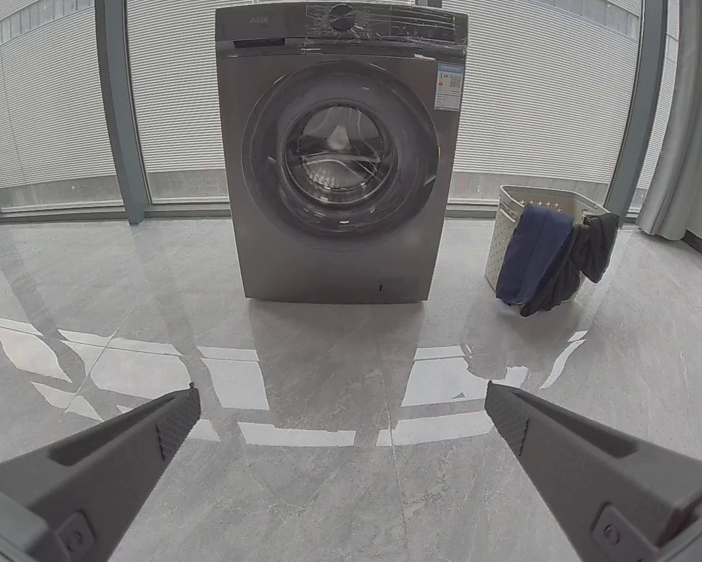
| depth to pixel [413, 257] | 88.9 centimeters |
| pixel [199, 110] range from camera | 124.0 centimeters |
| further back: pixel [351, 155] or pixel [552, 310] | pixel [552, 310] |
| pixel [504, 295] distance from lens | 91.8 centimeters |
| pixel [192, 205] z-depth | 149.1 centimeters |
| depth of pixel [512, 163] | 153.2 centimeters |
